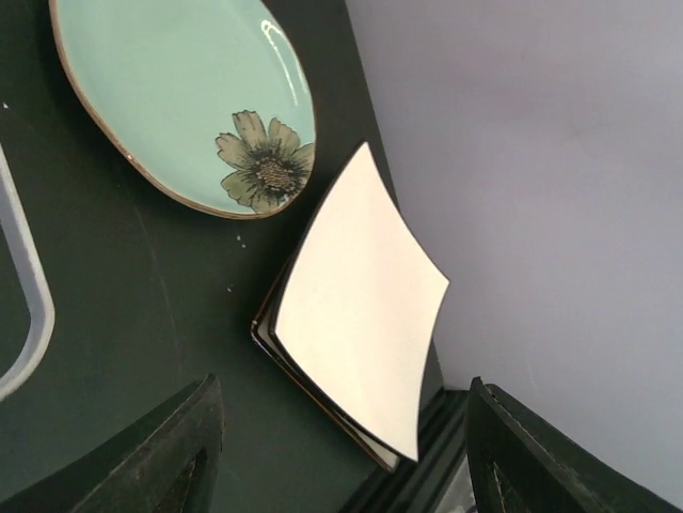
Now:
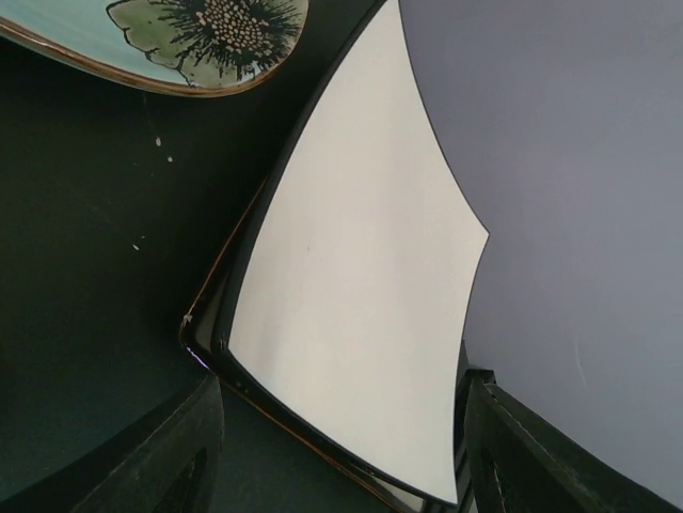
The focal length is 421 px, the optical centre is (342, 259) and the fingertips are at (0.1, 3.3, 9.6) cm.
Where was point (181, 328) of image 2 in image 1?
[252, 328]
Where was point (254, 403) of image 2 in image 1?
[287, 371]
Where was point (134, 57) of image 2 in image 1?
[232, 204]
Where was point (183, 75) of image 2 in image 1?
[252, 208]
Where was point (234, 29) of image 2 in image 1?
[275, 177]
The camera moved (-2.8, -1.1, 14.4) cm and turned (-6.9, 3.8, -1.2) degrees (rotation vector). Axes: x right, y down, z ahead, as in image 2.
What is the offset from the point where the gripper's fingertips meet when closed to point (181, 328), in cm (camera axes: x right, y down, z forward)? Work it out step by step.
Match in image 1: (252, 328)
Lens distortion: small
Corrected for the turn = (252, 328) rotated by (6.9, -3.8, 1.2) degrees = (223, 275)
Shift in y = 275 − 328 = -53 px
Pixels from centre = 275 − 259 = 16 px
Depth = (focal length × move down − pixels from centre × move ahead) ÷ shift = (421 × (-1.1) − 16 × 14.4) ÷ (-53) = (-463.1 − 230.4) ÷ (-53) = -693.5 ÷ (-53) = 13.1 cm
Right of the camera = (x − centre x) × depth ÷ focal length = (181 − 342) × 13.1 ÷ 421 = -5.0 cm
Down from the camera = (y − centre y) × depth ÷ focal length = (328 − 259) × 13.1 ÷ 421 = 2.1 cm
Offset = (right, down, depth) − fingertips = (-5.0, 2.1, 13.1) − (0.1, 3.3, 9.6) = (-5.1, -1.2, 3.5) cm
Would the fingertips close on that exact spot? no
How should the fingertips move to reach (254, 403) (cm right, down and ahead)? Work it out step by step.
Match in image 1: (287, 371)
Lens distortion: small
Corrected for the turn = (287, 371) rotated by (6.9, -3.8, 1.2) degrees = (258, 318)
Shift in y = 318 − 403 = -85 px
Pixels from centre = 318 − 259 = 59 px
Depth = (focal length × move down − pixels from centre × move ahead) ÷ shift = (421 × (-1.1) − 59 × 14.4) ÷ (-85) = (-463.1 − 849.6) ÷ (-85) = -1312.7 ÷ (-85) = 15.4 cm
Right of the camera = (x − centre x) × depth ÷ focal length = (254 − 342) × 15.4 ÷ 421 = -3.2 cm
Down from the camera = (y − centre y) × depth ÷ focal length = (403 − 259) × 15.4 ÷ 421 = 5.3 cm
Offset = (right, down, depth) − fingertips = (-3.2, 5.3, 15.4) − (0.1, 3.3, 9.6) = (-3.3, 2.0, 5.8) cm
Would the fingertips close on that exact spot? no
